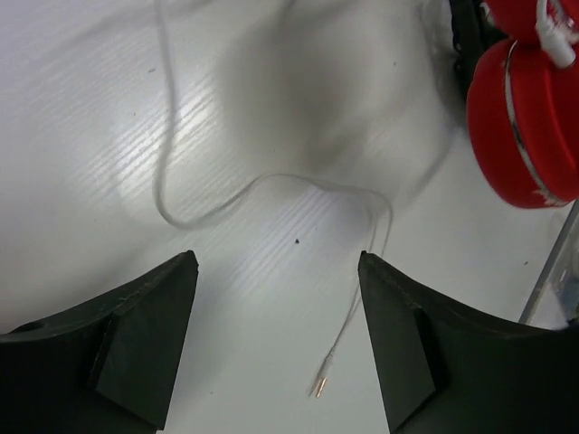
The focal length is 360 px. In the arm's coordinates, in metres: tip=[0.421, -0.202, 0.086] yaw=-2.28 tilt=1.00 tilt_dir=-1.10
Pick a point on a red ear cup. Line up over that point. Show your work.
Red ear cup: at (523, 128)
Where the gripper would land: (215, 250)
Offset right in the picture ≈ 0.087 m
Offset up in the picture ≈ 0.055 m
Picture right, in the arm's axes = (cos(yaw), sin(yaw)) = (cos(-2.28), sin(-2.28)) = (-0.651, -0.759)
Picture up, in the arm's axes = (-sin(yaw), cos(yaw)) = (0.759, -0.651)
Move = offset right × picture right + offset up × picture up = 0.087 × (-0.651, -0.759) + 0.055 × (0.759, -0.651) = (-0.015, -0.102) m
Goal = tip + move = (0.421, -0.202) + (-0.015, -0.102) = (0.406, -0.304) m
Distance to move = √((-0.015)² + (-0.102)²) = 0.103 m
Lined up before moving (within 0.02 m)? 0.103 ≥ 0.02, so no
